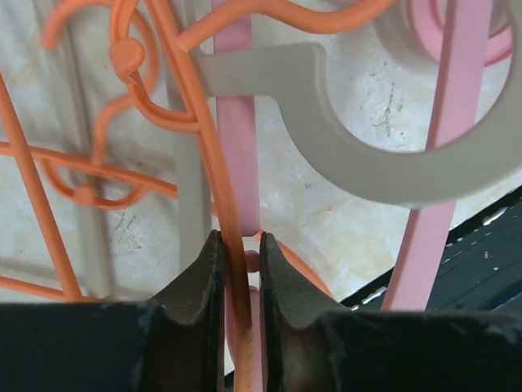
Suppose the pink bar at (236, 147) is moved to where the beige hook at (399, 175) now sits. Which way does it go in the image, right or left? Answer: right
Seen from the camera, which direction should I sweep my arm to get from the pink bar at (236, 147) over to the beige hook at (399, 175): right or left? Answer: right
